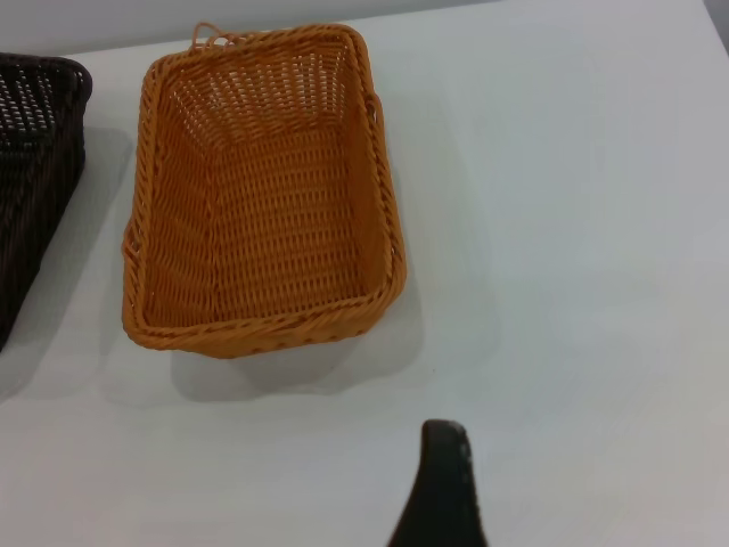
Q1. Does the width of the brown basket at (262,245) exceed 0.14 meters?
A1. Yes

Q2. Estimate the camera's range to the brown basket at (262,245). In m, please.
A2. 0.591 meters

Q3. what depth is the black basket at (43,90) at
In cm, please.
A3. 65.7 centimeters

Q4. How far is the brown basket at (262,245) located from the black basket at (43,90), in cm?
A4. 26.8 centimeters

